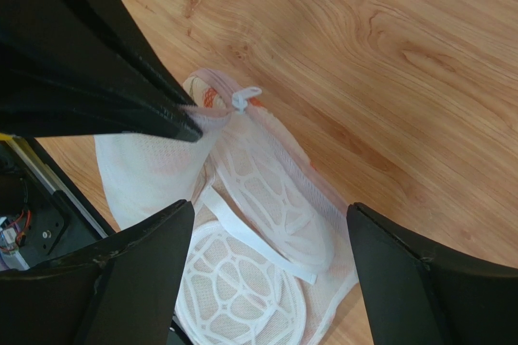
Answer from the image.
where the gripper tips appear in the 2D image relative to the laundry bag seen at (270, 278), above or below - above
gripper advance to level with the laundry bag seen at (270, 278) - 31 mm
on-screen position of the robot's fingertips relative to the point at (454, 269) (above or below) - above
